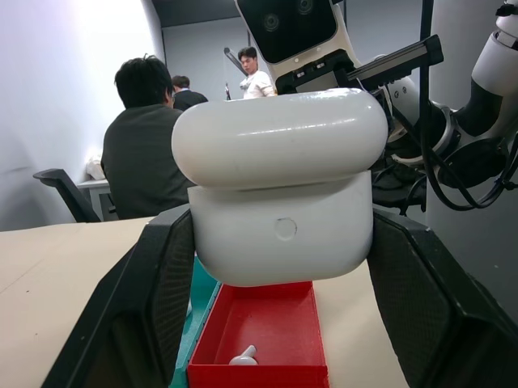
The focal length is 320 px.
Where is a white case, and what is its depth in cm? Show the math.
Location: (280, 192)
Endpoints: (275, 97), (295, 281)
Size in the image = √((295 - 275)² + (281 - 97)²) = 185 px
True size ≈ 5.1 cm
Distance from the camera = focal length · true size / size in the image = 320 · 5.1 / 185 = 8.8 cm
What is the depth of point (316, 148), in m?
0.076
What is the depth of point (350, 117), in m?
0.076
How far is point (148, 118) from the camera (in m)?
1.003
